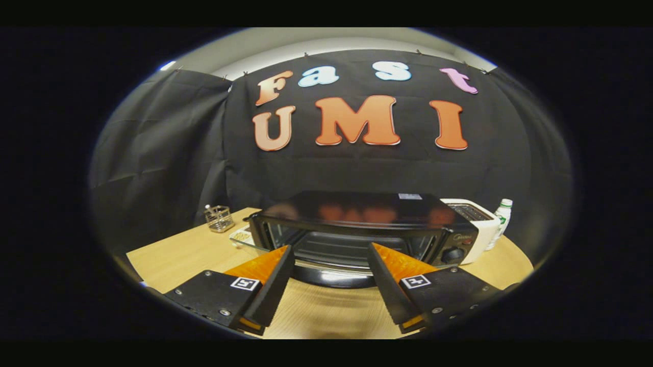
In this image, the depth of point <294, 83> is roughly 52.2 cm.
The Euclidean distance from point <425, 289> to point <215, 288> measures 11.3 cm.
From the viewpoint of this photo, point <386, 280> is 9.2 cm away.
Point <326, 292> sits 25.7 cm from the camera.
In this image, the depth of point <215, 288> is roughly 7.3 cm.
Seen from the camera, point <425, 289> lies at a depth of 6.6 cm.
